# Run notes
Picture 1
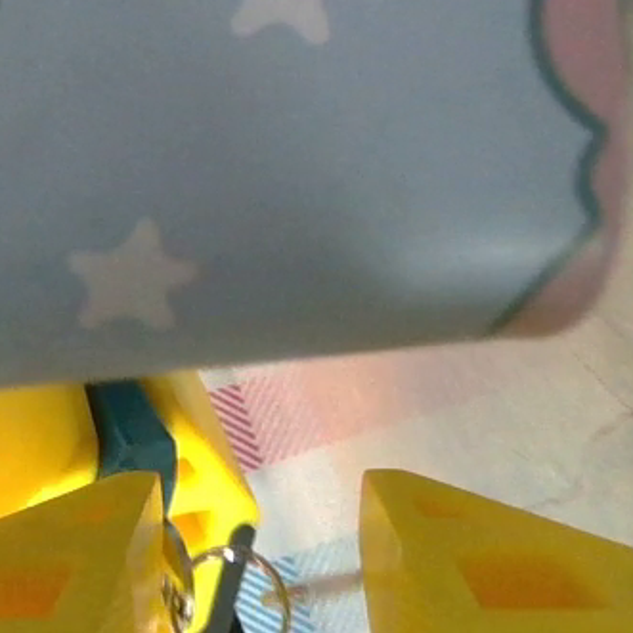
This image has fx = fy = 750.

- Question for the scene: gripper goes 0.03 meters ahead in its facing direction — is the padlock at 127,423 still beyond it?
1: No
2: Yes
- 1: No
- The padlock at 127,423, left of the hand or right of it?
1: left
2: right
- 1: left
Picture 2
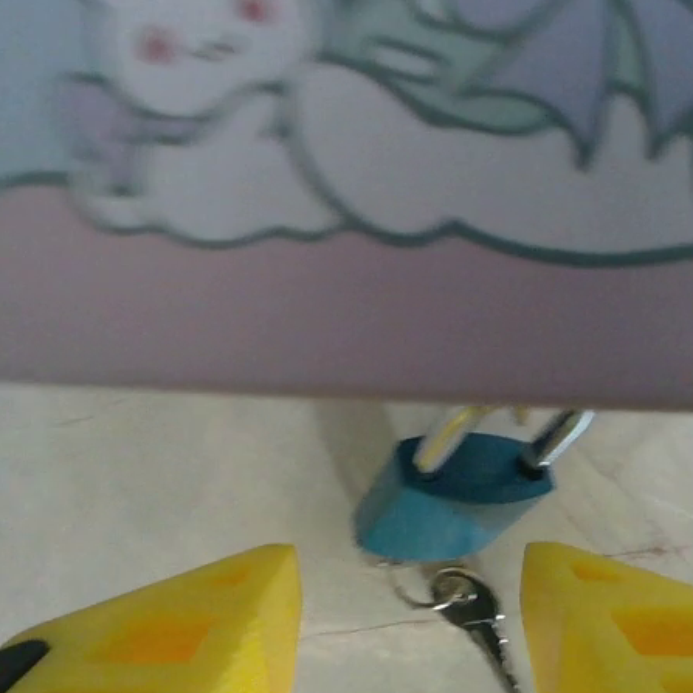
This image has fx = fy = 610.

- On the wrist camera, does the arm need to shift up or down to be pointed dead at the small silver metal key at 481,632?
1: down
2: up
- 1: down
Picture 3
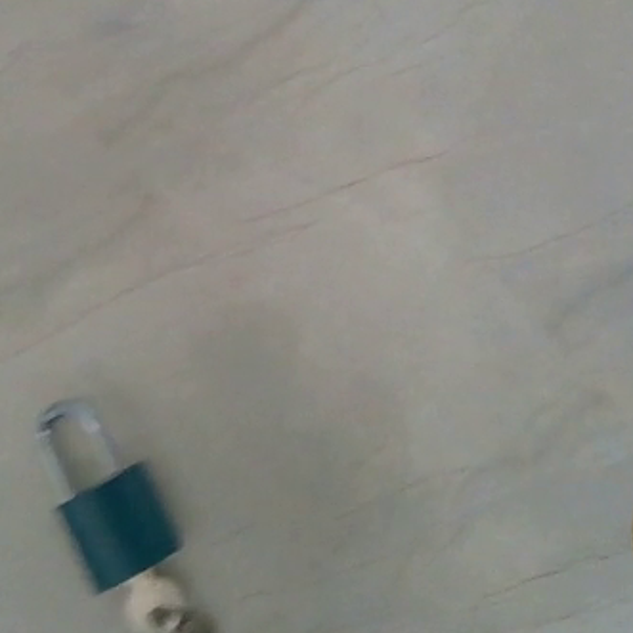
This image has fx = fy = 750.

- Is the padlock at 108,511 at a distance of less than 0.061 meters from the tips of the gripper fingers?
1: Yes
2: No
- 2: No
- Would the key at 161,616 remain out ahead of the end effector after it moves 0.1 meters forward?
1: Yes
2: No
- 2: No
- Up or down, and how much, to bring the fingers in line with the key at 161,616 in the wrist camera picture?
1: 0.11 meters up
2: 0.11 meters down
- 2: 0.11 meters down
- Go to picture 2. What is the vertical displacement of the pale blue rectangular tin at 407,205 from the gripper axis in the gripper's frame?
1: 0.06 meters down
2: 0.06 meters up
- 2: 0.06 meters up
